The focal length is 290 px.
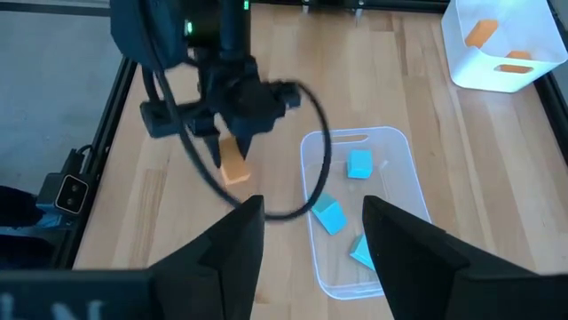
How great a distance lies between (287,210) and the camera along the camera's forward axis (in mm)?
410

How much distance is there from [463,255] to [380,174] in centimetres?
39.4

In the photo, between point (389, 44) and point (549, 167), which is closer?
point (549, 167)

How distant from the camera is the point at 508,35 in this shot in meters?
0.541

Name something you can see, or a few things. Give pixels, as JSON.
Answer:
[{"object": "cable", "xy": [325, 158]}]

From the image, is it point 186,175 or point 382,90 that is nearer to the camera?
point 186,175

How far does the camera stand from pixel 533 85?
515 millimetres

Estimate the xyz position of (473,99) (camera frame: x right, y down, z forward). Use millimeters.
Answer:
(337, -103, 500)

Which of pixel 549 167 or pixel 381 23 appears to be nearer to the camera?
pixel 549 167

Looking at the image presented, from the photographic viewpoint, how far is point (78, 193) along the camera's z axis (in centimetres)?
38.5

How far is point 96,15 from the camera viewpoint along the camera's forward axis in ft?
5.648

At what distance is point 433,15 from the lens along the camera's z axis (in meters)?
0.585

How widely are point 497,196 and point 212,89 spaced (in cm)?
43.8

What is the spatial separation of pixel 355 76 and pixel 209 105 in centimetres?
31.7

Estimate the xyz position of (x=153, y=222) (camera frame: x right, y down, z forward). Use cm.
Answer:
(-18.1, 9.1, 39.7)

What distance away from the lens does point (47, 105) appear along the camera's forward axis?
1.450m

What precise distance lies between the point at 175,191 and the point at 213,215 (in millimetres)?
68

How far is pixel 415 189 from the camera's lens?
0.364 meters
